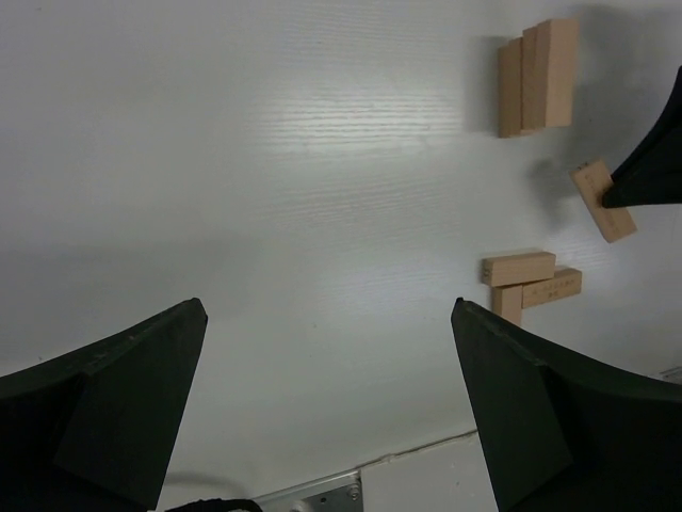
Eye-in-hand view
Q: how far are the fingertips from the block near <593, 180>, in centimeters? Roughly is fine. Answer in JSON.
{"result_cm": 31}

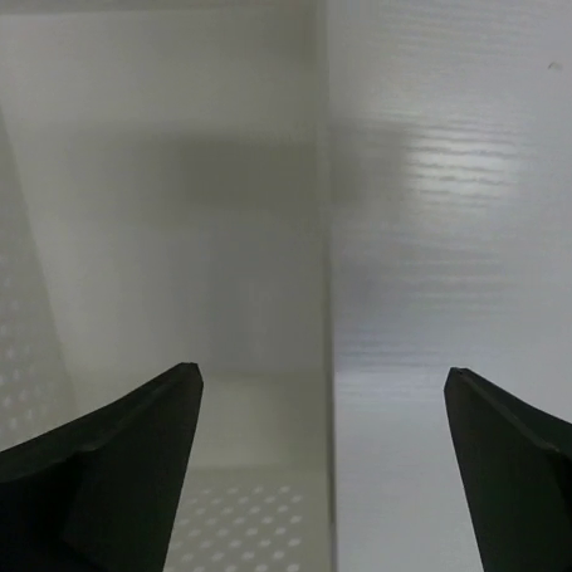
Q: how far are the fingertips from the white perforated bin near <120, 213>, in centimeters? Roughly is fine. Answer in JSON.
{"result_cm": 11}

